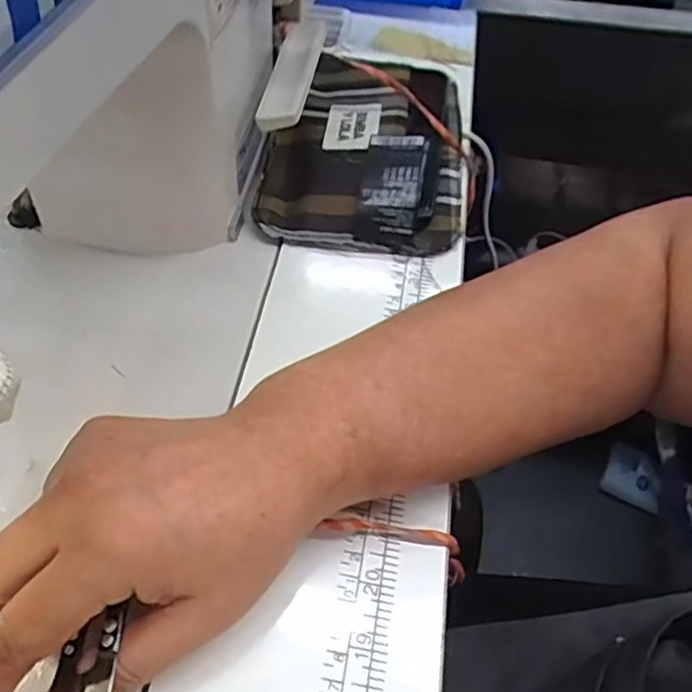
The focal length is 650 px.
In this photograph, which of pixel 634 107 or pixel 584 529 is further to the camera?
pixel 584 529

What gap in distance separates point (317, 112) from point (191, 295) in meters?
0.17

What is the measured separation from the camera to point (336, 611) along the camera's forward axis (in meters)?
0.25

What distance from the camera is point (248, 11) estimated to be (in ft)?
1.13

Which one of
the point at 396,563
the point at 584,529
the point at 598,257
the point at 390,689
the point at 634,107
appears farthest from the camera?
the point at 584,529

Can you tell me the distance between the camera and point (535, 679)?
398mm

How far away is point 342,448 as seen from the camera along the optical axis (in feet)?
0.80

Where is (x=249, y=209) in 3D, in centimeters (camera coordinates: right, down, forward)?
(-5.9, -8.2, 39.1)

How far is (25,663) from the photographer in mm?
194

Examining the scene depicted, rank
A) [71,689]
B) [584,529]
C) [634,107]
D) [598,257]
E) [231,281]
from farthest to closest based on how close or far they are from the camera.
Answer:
[584,529] > [634,107] > [231,281] > [598,257] > [71,689]

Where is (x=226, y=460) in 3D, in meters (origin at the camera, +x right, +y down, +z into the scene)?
(-0.043, 0.042, 0.231)

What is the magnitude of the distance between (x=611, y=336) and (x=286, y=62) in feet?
0.80

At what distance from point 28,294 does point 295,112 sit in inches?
6.89

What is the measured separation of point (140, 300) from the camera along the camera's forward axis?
35.1 centimetres

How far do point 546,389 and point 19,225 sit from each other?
12.09 inches

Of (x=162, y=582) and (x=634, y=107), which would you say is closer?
(x=162, y=582)

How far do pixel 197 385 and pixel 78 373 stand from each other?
0.194ft

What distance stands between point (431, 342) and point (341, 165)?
180 mm

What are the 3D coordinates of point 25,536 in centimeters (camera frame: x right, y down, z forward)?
(-10.6, 6.3, 20.8)

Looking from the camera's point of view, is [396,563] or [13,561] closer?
[13,561]

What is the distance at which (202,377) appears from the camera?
1.064 ft

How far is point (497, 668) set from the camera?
1.322 ft

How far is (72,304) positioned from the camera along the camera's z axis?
34.4 centimetres
